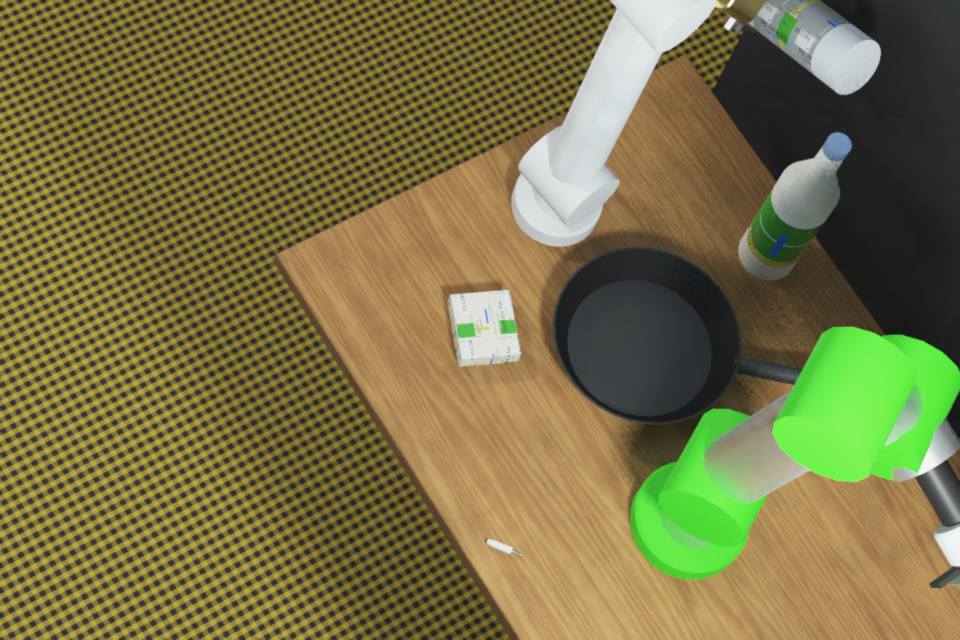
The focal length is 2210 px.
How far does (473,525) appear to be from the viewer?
264.0 cm

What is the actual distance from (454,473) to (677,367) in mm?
322

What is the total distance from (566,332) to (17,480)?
1.106m

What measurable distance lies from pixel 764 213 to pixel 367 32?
1.316 metres

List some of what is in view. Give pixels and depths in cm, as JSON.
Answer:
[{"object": "bottle", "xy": [794, 212], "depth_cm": 267.9}]

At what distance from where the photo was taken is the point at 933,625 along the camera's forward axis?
2.687 meters

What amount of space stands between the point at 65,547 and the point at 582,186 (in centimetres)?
116.7

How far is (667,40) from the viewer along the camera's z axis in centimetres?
238.4

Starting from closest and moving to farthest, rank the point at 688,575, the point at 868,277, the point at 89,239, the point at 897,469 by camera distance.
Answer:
1. the point at 897,469
2. the point at 688,575
3. the point at 868,277
4. the point at 89,239

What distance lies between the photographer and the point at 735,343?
275.3 cm

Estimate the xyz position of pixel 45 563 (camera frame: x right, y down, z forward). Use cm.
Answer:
(-67.0, 37.5, 340.0)

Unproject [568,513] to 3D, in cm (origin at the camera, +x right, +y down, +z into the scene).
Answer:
(10.7, 23.4, 266.7)

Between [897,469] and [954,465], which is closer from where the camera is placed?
[897,469]

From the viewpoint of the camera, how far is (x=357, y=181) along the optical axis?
3757 millimetres

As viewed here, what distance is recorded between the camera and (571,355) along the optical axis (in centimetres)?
274.8

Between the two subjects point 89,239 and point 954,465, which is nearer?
point 954,465

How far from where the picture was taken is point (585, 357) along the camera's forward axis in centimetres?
275.0

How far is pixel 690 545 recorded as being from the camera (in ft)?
8.634
